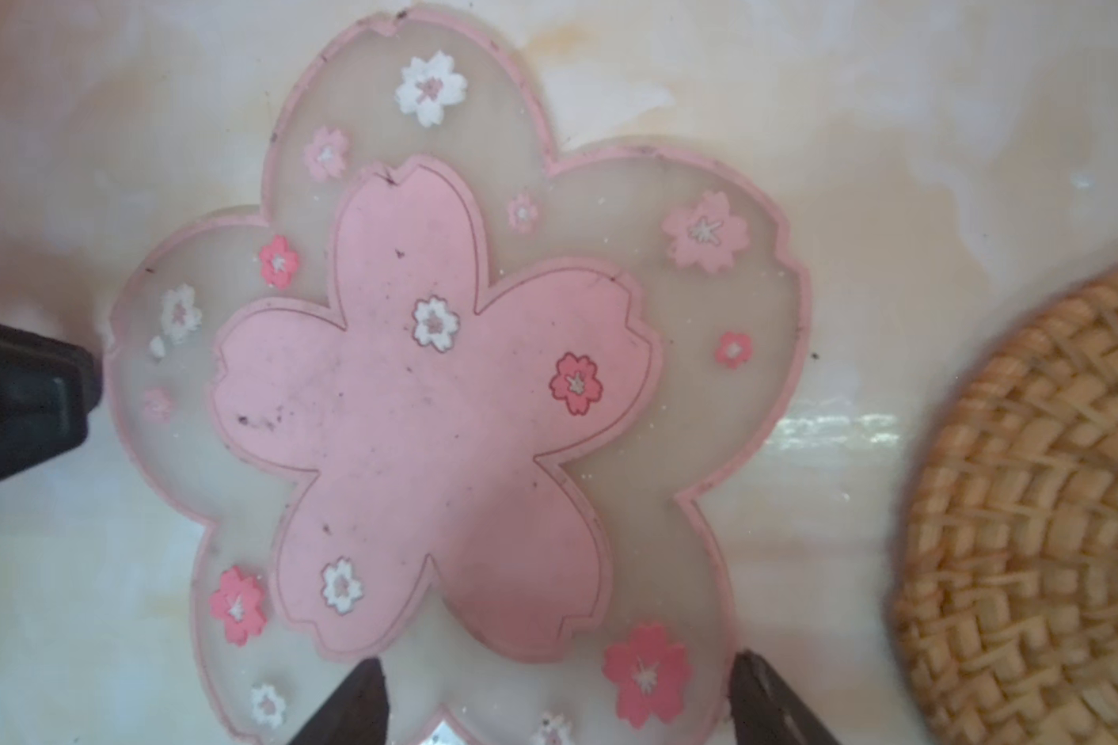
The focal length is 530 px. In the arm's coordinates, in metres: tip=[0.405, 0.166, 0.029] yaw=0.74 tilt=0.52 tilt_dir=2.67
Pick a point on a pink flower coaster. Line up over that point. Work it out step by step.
Pink flower coaster: pixel (426, 343)
Going straight down, the gripper lands at: (564, 652)
Offset right in the picture ~ -0.030 m
Offset up in the picture ~ 0.060 m
Picture right, in the arm's axes = (cos(yaw), sin(yaw)) = (cos(0.74), sin(0.74)) = (0.738, 0.674)
Picture up, in the arm's axes = (-sin(yaw), cos(yaw)) = (-0.674, 0.738)
Move = offset right * picture right + offset up * picture up = -0.030 * (0.738, 0.674) + 0.060 * (-0.674, 0.738) = (-0.063, 0.024) m
New position = tip + move = (0.405, 0.166) + (-0.063, 0.024) = (0.342, 0.190) m
Distance to move = sqrt((-0.063)**2 + 0.024**2) = 0.067 m
Lined up before the move (within 0.02 m)? 0.067 >= 0.02, so no
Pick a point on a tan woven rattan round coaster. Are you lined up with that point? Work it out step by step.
Tan woven rattan round coaster: pixel (1101, 607)
Going straight down, the gripper lands at: (564, 652)
Offset right in the picture ~ 0.090 m
Offset up in the picture ~ 0.015 m
Picture right, in the arm's axes = (cos(yaw), sin(yaw)) = (cos(0.74), sin(0.74)) = (0.738, 0.674)
Picture up, in the arm's axes = (-sin(yaw), cos(yaw)) = (-0.674, 0.738)
Move = offset right * picture right + offset up * picture up = 0.090 * (0.738, 0.674) + 0.015 * (-0.674, 0.738) = (0.056, 0.072) m
New position = tip + move = (0.405, 0.166) + (0.056, 0.072) = (0.461, 0.238) m
Distance to move = sqrt(0.056**2 + 0.072**2) = 0.091 m
Lined up (within 0.02 m)? 0.091 >= 0.02, so no
